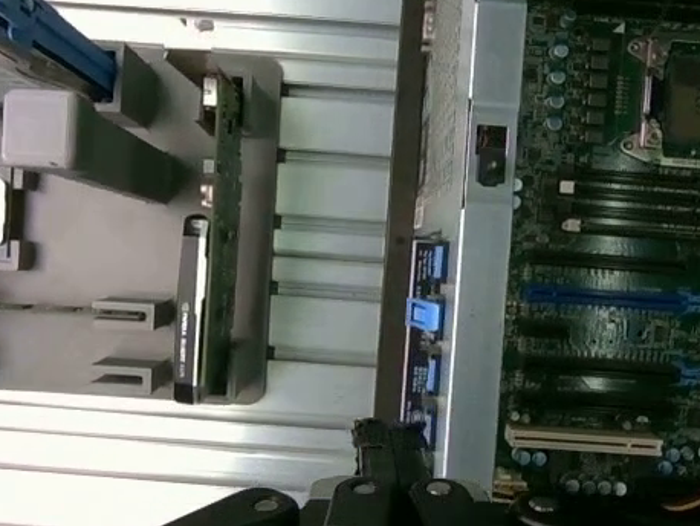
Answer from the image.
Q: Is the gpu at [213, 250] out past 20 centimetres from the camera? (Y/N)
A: Y
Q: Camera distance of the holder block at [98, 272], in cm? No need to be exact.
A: About 36 centimetres
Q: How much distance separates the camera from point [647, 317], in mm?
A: About 342 millimetres
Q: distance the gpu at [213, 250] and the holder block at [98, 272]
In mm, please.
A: About 114 millimetres
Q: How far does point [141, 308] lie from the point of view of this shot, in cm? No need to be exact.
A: About 33 centimetres
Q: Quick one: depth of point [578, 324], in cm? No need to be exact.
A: About 34 centimetres
